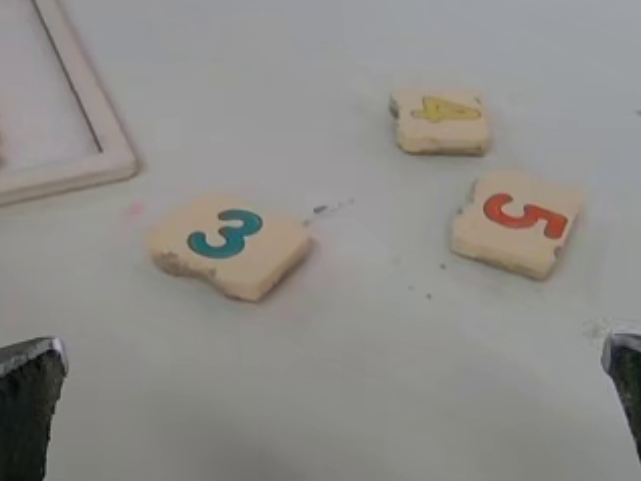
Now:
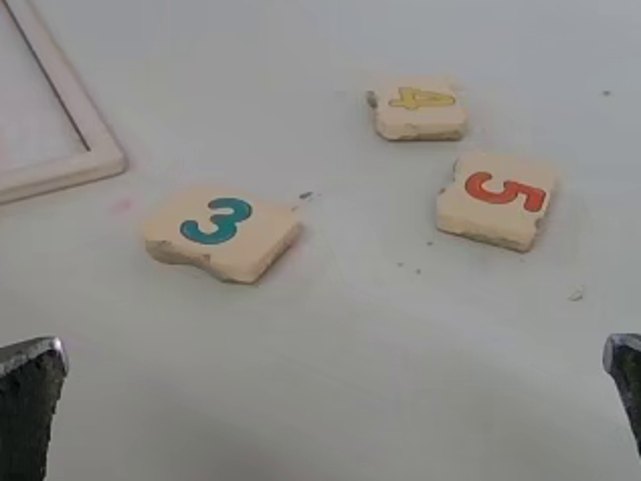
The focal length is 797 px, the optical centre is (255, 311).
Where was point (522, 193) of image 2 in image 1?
[543, 218]
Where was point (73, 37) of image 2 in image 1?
[95, 30]
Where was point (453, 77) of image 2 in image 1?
[481, 89]
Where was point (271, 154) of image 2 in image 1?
[287, 163]
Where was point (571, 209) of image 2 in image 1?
[592, 235]
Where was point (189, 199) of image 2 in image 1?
[199, 208]
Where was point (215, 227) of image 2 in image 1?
[223, 240]
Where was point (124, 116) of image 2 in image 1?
[140, 116]
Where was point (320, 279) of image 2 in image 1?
[327, 300]
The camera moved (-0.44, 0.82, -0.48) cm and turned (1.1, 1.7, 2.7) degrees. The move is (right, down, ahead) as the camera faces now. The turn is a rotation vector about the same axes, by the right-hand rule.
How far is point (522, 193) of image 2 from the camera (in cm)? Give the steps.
In image 1: (543, 218)
Lens distortion: small
Without the rotation = (543, 218) rotated by (-1.1, -1.7, -2.7) degrees = (512, 222)
Disparity in y = 222 - 193 = 29 px
Pixels from centre = 222 - 311 = -89 px
Depth = (focal length * move down - pixels from centre * move ahead) / disparity = (797 * 0.82 - (-89) * (-0.48)) / 29 = (653.54 - 42.72) / 29 = 610.82 / 29 = 21.1 cm
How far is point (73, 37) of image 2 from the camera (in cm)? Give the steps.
In image 1: (95, 30)
Lens distortion: small
Without the rotation = (95, 30) rotated by (-1.1, -1.7, -2.7) degrees = (59, 54)
Disparity in y = 54 - 37 = 17 px
Pixels from centre = 54 - 311 = -257 px
Depth = (focal length * move down - pixels from centre * move ahead) / disparity = (797 * 0.82 - (-257) * (-0.48)) / 17 = (653.54 - 123.36) / 17 = 530.18 / 17 = 31.2 cm
